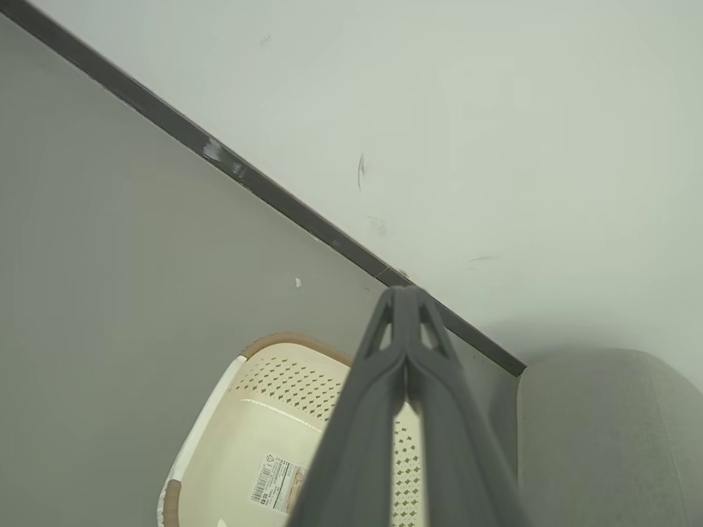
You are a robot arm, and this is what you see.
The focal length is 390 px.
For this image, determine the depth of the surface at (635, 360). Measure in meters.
0.531
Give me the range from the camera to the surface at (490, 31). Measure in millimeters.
408
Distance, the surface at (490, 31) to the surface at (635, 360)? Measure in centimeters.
50.0
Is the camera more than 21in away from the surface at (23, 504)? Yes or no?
No
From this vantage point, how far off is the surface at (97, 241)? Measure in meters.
0.511
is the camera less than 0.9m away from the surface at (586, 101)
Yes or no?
Yes
